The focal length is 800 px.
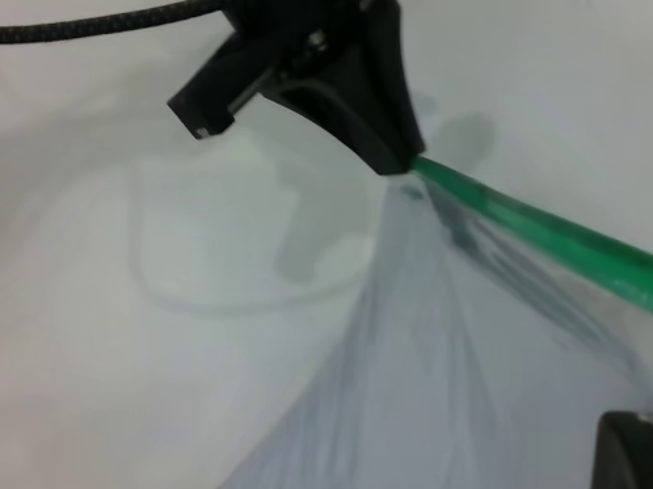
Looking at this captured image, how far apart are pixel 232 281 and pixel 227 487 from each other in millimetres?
117

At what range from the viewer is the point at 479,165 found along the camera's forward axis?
0.477m

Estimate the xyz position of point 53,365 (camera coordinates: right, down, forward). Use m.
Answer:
(-0.156, 0.069, 0.463)

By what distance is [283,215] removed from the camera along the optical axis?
0.483 metres

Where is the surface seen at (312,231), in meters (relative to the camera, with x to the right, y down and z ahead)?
(-0.008, -0.008, 0.474)

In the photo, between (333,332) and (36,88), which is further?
(36,88)

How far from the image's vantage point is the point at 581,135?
1.566 ft

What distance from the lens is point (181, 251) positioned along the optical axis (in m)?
0.483

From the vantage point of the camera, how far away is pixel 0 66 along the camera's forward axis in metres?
0.565

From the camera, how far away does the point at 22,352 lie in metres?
0.469

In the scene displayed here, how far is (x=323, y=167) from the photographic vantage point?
0.493m

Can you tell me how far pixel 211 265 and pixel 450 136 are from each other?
0.165 m

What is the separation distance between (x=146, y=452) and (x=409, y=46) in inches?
11.84

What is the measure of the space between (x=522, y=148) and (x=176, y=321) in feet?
0.752

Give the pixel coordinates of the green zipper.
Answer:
(568, 244)

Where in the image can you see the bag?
[432,401]

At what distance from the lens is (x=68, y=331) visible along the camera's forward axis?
0.471 meters
